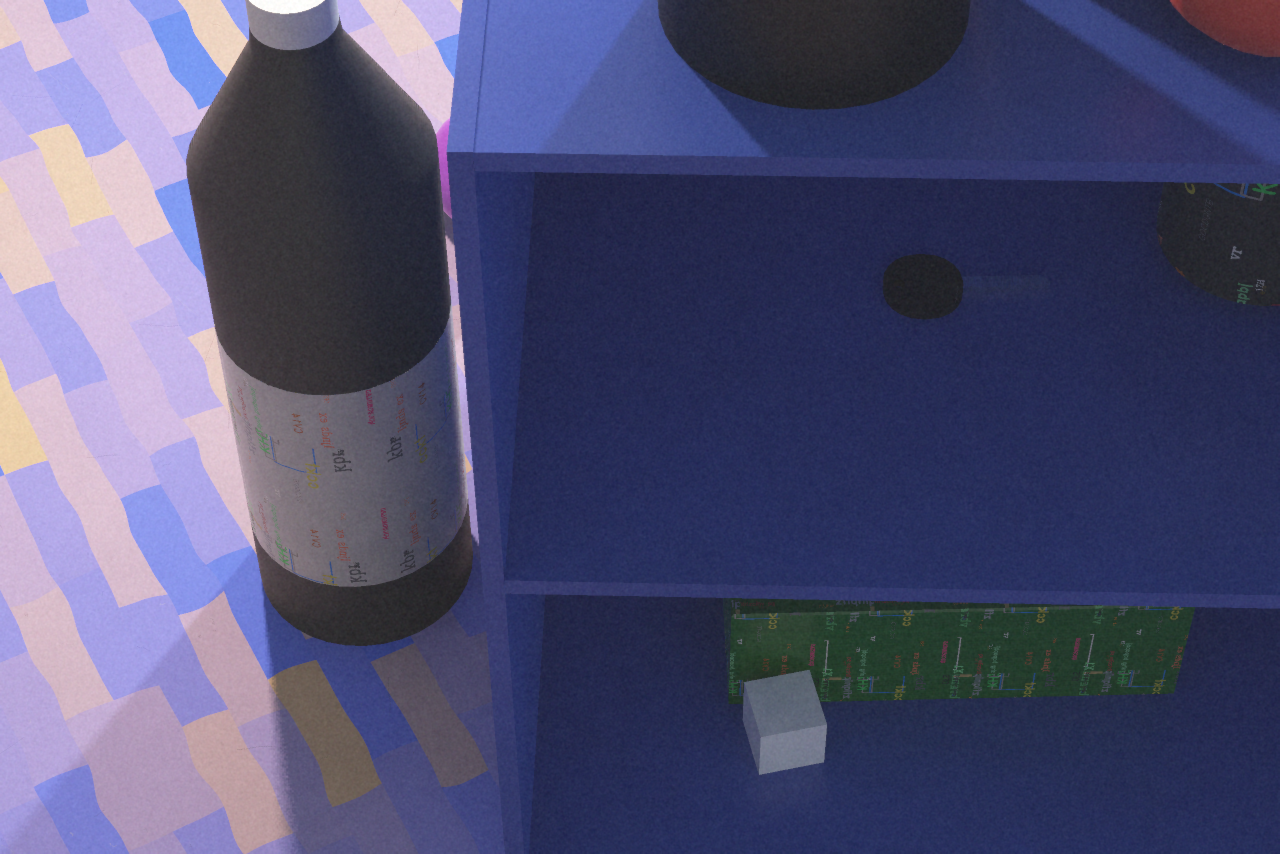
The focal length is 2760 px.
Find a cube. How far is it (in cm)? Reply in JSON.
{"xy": [784, 722], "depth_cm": 104.9}
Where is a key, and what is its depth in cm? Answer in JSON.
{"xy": [941, 285], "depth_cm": 96.4}
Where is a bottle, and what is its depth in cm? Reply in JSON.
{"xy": [334, 328], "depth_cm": 96.9}
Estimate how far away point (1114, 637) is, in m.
1.057
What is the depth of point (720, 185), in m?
1.002
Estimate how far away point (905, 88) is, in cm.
75.4
